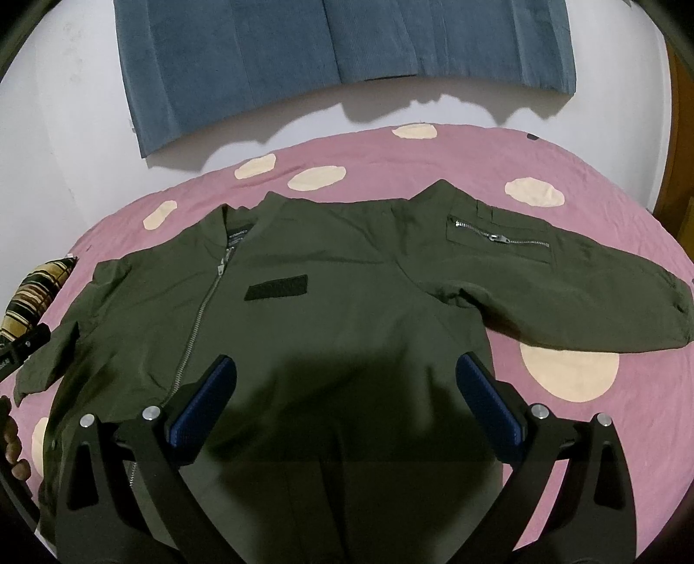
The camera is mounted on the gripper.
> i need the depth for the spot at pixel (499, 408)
7 cm from the camera.
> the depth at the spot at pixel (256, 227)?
Looks like 35 cm.
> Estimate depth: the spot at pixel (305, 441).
The camera is 14 cm from the spot at pixel (305, 441).
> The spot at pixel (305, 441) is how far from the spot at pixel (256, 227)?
Somewhere around 29 cm.
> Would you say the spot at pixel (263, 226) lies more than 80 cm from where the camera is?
No
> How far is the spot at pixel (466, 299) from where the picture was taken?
I'd estimate 18 cm.
